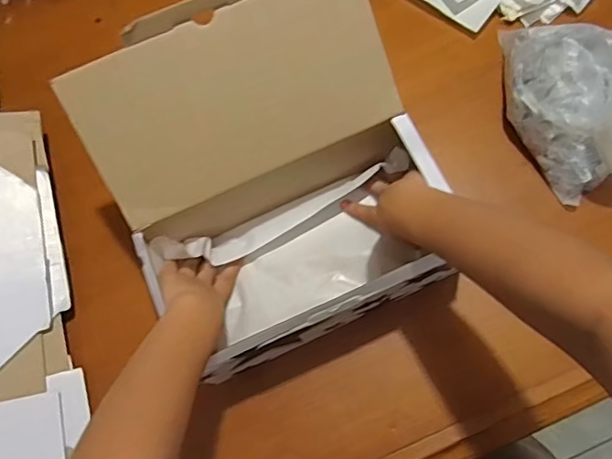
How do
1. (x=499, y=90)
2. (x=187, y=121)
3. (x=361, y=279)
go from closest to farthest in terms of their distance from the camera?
(x=187, y=121) → (x=361, y=279) → (x=499, y=90)

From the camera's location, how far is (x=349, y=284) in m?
0.544

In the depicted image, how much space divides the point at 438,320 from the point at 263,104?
33.4 cm

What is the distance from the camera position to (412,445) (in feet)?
1.658

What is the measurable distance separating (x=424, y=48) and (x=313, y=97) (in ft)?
0.725

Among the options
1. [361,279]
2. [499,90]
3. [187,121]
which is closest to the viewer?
[187,121]

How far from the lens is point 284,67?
48.5 centimetres

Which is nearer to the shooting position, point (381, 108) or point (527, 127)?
point (381, 108)

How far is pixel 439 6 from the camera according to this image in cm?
64.3

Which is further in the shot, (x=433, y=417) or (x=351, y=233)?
(x=351, y=233)

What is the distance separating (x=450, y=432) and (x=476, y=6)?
0.488 meters

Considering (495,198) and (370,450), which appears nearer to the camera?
(370,450)

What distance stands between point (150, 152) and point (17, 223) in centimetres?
18.7

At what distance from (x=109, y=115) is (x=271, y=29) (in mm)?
159

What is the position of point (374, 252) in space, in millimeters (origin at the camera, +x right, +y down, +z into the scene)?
(72, 24, 547)

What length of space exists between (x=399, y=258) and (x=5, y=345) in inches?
15.82

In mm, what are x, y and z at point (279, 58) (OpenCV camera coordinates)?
(-24, -156, 481)

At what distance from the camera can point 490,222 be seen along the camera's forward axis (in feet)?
1.132

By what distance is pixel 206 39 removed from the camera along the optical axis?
0.456 m

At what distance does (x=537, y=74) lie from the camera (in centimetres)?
54.8

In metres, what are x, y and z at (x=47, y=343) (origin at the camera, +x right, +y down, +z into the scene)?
(-0.261, 0.115, 0.540)

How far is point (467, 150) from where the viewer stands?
610 mm

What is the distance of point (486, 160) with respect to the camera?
59.9 centimetres
